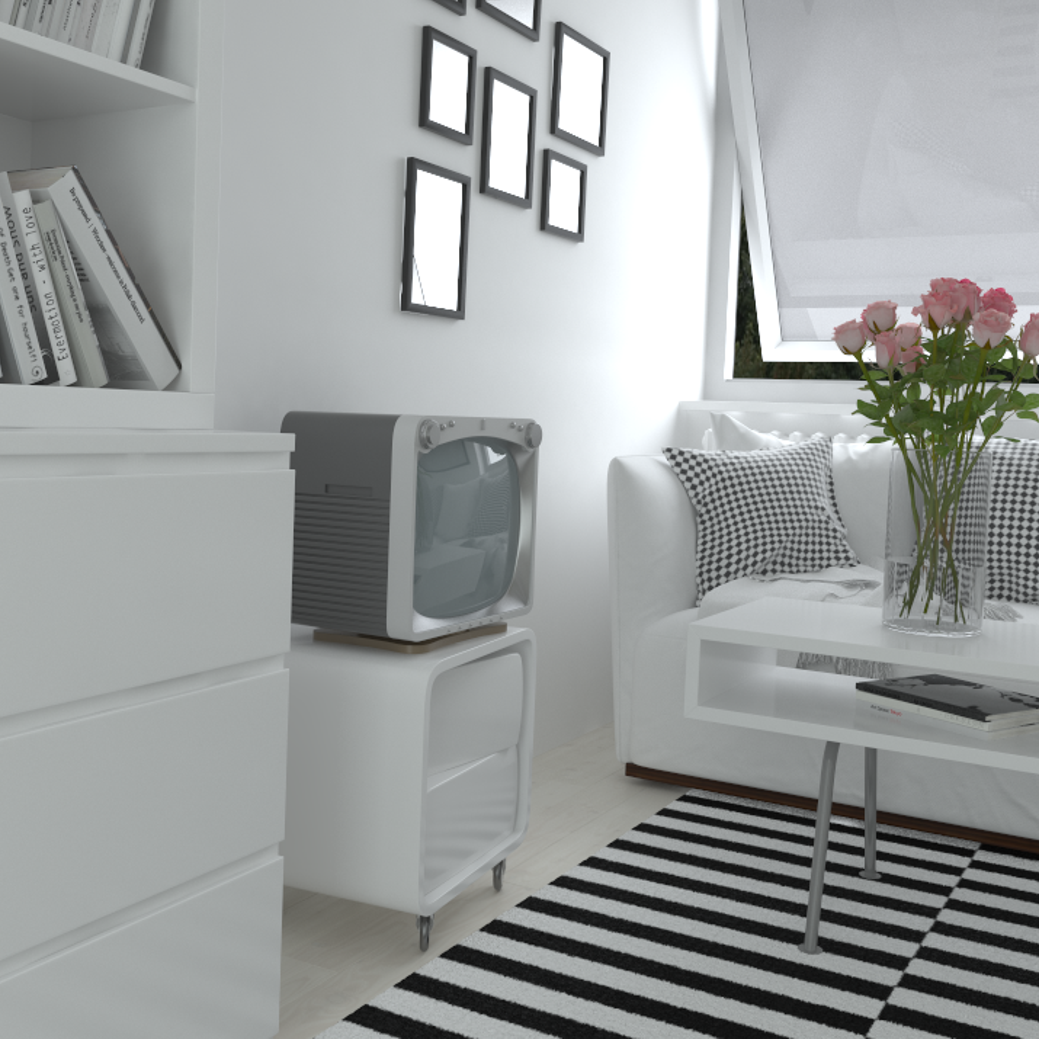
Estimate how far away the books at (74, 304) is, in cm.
153.1
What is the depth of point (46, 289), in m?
1.45
